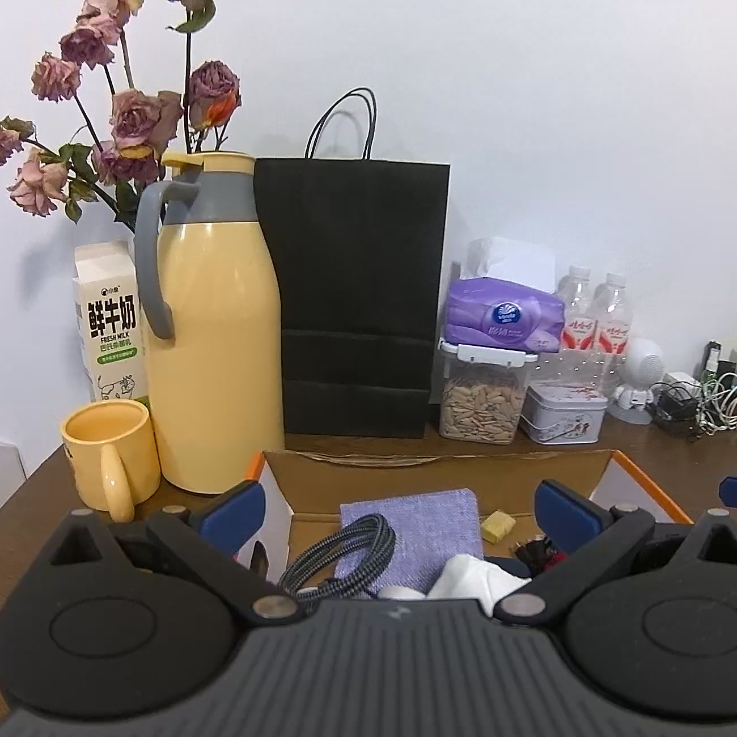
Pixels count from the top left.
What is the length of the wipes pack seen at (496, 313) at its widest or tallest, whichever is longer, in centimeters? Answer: About 13.5 centimeters.
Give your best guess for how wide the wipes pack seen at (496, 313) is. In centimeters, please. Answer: About 7.9 centimeters.
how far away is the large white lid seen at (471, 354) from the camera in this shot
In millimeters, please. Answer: About 474 millimeters.
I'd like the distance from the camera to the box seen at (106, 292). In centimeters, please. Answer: About 37.5 centimeters.
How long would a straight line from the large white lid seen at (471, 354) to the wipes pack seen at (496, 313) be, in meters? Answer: About 0.055 meters.
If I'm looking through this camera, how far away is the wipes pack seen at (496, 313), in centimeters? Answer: About 46.3 centimeters.
